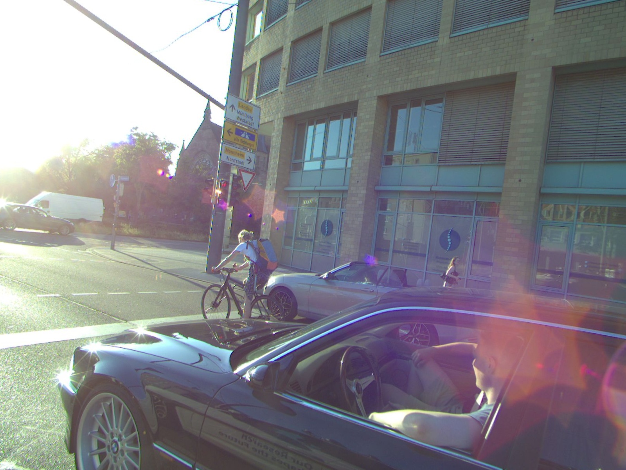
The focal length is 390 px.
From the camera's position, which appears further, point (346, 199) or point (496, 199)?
point (346, 199)

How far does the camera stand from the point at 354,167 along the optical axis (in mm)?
14858

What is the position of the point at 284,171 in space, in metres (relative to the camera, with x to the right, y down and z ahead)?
(-1.38, -2.94, 18.62)

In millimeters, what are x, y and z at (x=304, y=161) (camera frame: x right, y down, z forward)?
(-408, -3294, 18171)

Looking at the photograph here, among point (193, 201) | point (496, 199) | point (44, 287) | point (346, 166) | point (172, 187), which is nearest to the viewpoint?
point (44, 287)

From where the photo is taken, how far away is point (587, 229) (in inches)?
423

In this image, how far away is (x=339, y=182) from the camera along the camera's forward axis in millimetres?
16351

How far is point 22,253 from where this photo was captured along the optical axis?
501 inches

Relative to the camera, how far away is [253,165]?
46.2 ft

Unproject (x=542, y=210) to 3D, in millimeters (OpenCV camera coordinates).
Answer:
(6633, -685, 11342)

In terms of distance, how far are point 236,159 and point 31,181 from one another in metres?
85.6

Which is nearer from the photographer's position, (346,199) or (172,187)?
(346,199)

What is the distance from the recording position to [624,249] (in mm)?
10305

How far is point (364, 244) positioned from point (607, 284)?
7.28 metres

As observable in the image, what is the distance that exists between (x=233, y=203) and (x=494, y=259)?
616 inches

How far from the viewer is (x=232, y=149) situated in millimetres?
13369

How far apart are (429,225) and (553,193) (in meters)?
3.75

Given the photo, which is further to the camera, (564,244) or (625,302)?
(564,244)

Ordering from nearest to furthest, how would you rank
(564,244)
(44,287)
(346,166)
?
(44,287)
(564,244)
(346,166)

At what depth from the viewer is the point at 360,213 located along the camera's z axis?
570 inches

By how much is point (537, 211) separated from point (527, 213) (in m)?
0.57

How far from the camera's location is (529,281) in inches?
444

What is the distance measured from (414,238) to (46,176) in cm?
8566
